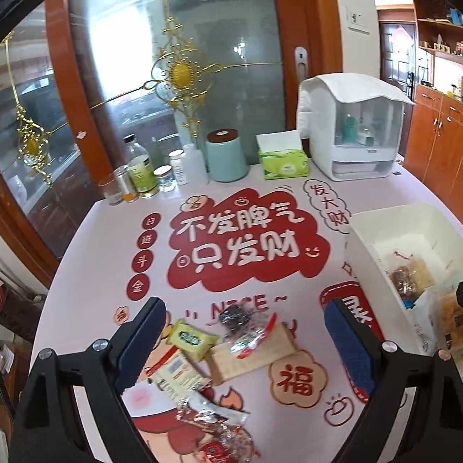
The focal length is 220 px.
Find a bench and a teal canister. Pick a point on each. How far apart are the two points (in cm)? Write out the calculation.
Bench: at (102, 249), depth ≈ 47.5 cm
Teal canister: at (226, 157), depth ≈ 54.9 cm
Offset across the image ≈ 39.9 cm
Depth offset = 54.9 - 47.5 = 7.4 cm
Straight-line distance = sqrt(offset across the image^2 + depth offset^2) = sqrt(39.9^2 + 7.4^2) = 40.6 cm
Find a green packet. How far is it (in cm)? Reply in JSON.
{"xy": [191, 338], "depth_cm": 29.2}
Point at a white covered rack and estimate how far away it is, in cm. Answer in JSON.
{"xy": [354, 135], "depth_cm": 45.8}
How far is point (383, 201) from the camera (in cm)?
48.1
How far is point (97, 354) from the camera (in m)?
0.060
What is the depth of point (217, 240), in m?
0.451
